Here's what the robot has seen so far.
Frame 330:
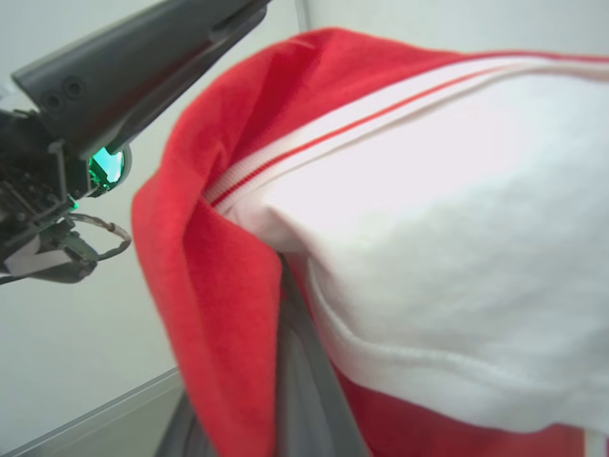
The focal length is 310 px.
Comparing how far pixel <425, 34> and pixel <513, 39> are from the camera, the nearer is pixel <513, 39>.
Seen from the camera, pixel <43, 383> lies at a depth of 581 millimeters.
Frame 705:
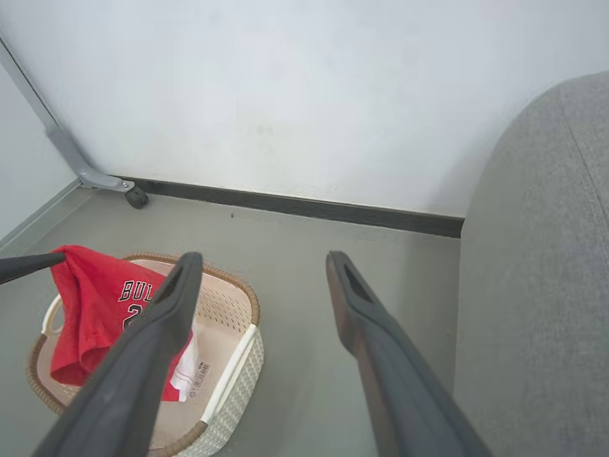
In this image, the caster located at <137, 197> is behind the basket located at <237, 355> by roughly 479 millimeters.
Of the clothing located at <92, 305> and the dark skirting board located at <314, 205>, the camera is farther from the dark skirting board.
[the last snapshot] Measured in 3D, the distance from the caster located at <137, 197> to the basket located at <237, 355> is 649 millimeters.
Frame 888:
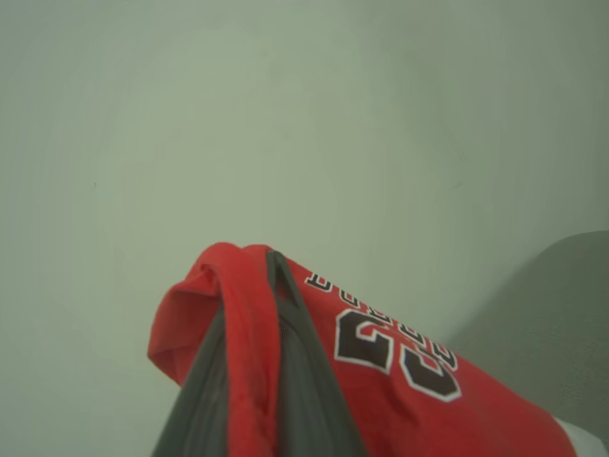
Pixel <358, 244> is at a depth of 537 millimeters.
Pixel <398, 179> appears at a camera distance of 560 millimeters.
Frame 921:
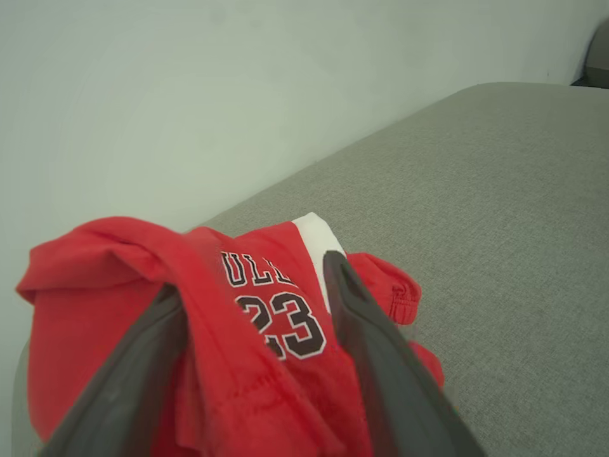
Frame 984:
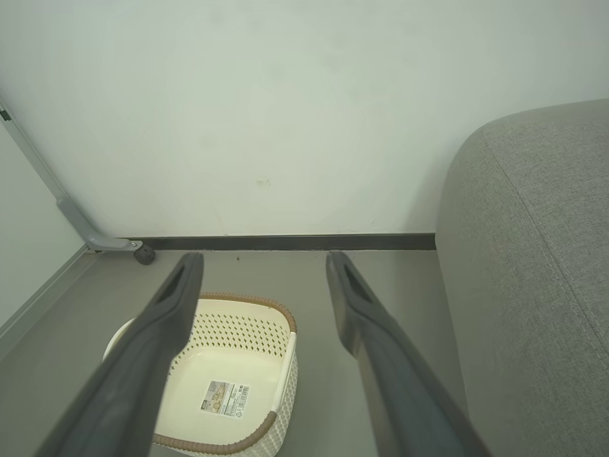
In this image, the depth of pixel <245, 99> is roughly 619 millimeters.
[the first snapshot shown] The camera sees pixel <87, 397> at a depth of 624 millimeters.
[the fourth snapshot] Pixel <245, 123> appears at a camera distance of 466 millimeters.
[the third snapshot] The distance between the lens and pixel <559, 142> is 728 millimeters.
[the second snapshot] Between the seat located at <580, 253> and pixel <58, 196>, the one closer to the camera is the seat located at <580, 253>.
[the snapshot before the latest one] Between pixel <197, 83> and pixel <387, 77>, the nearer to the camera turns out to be pixel <197, 83>.
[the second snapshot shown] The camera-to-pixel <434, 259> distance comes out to 584 millimeters.
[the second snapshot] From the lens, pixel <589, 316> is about 168 millimeters away.
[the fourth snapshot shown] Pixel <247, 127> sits 470 millimeters from the camera.
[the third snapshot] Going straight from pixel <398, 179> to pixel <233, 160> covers 284 millimeters.
